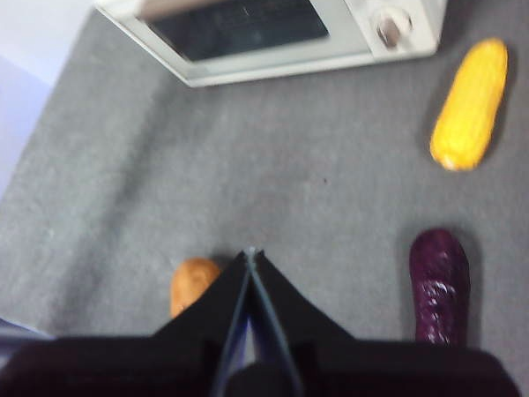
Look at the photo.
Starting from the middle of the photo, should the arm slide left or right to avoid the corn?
Left
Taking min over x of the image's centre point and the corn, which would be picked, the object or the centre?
The centre
